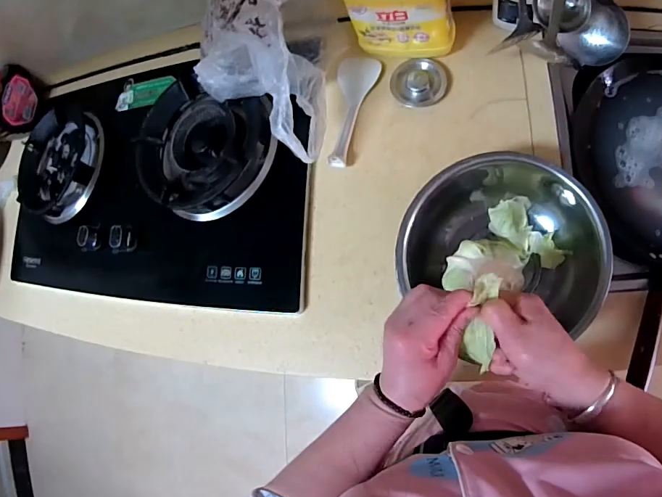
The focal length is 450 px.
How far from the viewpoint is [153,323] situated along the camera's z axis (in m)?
0.704

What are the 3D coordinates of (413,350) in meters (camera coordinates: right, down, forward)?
(0.065, 0.084, 0.358)

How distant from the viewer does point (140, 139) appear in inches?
25.82

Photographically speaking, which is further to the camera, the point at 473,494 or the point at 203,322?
the point at 203,322

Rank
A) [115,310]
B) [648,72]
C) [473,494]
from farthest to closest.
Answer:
[115,310]
[648,72]
[473,494]

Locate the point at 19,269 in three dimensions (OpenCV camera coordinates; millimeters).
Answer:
(-709, 70, 828)

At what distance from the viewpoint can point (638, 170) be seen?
53.1cm

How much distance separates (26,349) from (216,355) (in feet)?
6.022

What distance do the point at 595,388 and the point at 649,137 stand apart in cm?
44.0

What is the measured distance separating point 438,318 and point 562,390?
125mm

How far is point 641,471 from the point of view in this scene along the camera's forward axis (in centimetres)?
21.1

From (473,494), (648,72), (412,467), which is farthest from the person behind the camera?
(648,72)

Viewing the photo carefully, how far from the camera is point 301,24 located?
25.48 inches

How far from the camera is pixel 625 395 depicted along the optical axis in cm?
30.8

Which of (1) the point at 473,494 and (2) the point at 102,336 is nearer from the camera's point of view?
(1) the point at 473,494

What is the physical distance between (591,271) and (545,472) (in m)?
0.288

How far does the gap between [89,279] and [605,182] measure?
2.933ft

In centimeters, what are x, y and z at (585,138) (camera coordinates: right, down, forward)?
(37.2, -15.7, 56.8)

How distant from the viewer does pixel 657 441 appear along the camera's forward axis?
0.903ft

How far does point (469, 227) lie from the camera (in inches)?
22.18

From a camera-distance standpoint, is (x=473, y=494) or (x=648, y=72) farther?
(x=648, y=72)

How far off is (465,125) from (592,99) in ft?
0.695

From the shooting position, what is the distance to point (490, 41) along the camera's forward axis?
0.594 metres
